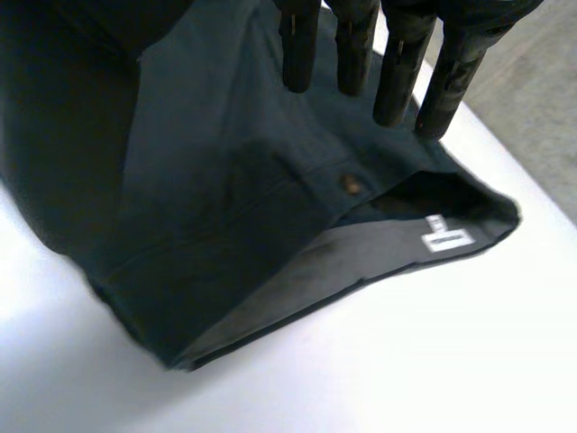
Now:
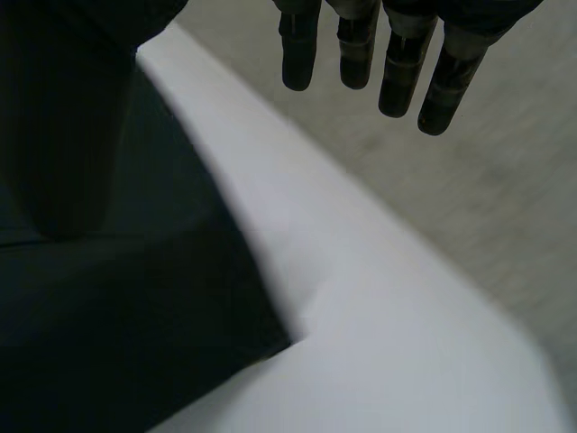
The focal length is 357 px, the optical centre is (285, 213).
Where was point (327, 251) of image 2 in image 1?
[529, 252]
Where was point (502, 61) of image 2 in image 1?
out of view
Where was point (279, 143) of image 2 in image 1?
[479, 145]
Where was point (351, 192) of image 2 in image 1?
[545, 205]
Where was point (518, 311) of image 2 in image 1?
out of view
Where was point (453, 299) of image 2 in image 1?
out of view
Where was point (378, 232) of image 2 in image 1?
[573, 250]
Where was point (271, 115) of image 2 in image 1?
[470, 116]
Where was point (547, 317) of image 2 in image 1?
out of view
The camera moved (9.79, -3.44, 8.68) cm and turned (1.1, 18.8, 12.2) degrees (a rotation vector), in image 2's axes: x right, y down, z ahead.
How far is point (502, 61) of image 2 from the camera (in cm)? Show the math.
Match in image 1: out of view, so can't triangulate
Depth by eye ≈ 51.6 cm
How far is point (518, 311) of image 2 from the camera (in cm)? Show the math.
Match in image 1: out of view, so can't triangulate
Depth by eye ≈ 59.8 cm
